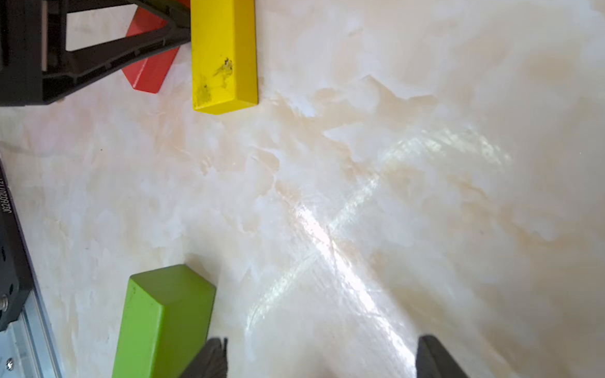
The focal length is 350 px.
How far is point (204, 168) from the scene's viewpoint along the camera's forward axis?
0.187m

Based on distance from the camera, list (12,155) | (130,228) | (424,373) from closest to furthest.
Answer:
(424,373) → (130,228) → (12,155)

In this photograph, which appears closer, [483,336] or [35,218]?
[483,336]

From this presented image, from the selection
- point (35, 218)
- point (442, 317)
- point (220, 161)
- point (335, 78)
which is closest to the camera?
point (442, 317)

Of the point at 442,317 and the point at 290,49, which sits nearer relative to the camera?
the point at 442,317

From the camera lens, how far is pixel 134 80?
0.647 feet

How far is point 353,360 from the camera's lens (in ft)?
0.453

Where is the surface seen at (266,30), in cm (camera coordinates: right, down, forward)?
(-1.7, -7.1, 16.1)

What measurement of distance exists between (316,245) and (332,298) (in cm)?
2.0

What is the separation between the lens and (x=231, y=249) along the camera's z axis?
0.176 m

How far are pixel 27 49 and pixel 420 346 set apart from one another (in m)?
0.170

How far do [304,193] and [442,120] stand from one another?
2.46 inches

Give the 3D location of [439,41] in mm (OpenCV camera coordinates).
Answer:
(48, -48, 116)

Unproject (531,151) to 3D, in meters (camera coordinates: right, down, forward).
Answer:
(0.070, -0.011, 0.102)

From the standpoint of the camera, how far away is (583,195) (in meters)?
0.095

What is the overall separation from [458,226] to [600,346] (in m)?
0.046

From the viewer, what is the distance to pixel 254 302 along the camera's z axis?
0.167 meters

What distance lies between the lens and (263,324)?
6.47 inches

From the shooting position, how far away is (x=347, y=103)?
0.137 metres

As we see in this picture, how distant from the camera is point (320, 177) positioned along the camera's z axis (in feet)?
0.476

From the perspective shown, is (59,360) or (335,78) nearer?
(335,78)

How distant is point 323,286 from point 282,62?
93 millimetres
